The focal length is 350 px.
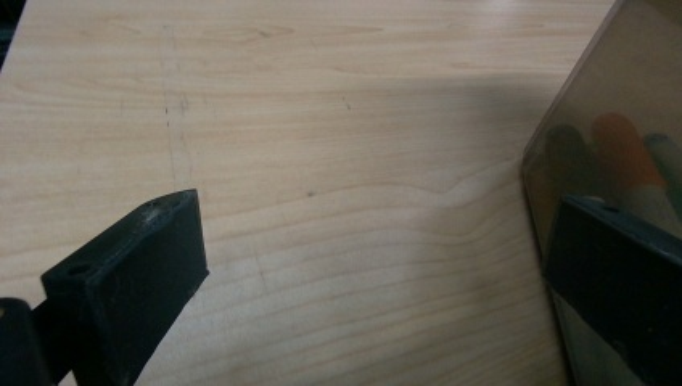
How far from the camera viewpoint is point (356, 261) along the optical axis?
146 millimetres

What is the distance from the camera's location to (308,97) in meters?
0.208

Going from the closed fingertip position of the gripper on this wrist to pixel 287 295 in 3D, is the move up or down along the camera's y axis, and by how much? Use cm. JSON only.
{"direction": "down", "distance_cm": 3.1}

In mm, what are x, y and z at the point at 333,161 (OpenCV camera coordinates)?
(-4, -16, 179)

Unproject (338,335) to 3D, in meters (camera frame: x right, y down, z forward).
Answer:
(-0.001, 0.052, 0.127)

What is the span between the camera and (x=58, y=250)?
12.9 cm

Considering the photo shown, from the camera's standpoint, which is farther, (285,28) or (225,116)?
(285,28)

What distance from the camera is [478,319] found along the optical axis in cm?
13.8

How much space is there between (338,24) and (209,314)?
0.757 feet

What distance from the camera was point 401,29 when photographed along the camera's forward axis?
0.921 feet

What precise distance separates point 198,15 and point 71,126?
127mm

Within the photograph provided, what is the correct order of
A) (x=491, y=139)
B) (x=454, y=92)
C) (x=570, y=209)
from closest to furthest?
(x=570, y=209)
(x=491, y=139)
(x=454, y=92)

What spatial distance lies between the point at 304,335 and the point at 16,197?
12.9 cm

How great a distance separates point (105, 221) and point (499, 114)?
0.226 metres

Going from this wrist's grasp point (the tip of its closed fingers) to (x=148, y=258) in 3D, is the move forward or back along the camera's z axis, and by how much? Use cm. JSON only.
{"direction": "back", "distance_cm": 4.6}

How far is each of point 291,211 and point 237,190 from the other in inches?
1.07

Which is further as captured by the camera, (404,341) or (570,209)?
(404,341)

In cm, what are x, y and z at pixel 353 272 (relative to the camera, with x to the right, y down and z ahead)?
(0.5, 3.2, 14.3)

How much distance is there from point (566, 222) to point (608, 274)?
1.4 cm

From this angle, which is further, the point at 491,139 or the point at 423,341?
the point at 491,139

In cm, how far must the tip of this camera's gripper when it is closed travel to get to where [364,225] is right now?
4.5

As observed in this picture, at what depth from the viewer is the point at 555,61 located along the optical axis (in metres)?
0.289

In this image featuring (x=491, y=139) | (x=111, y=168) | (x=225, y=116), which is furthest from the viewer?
(x=491, y=139)

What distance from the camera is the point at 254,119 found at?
0.622 feet

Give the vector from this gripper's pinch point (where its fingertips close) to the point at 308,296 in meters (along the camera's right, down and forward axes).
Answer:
(-0.022, 0.032, 0.020)

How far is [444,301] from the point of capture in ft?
0.463

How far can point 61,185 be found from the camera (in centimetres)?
14.7
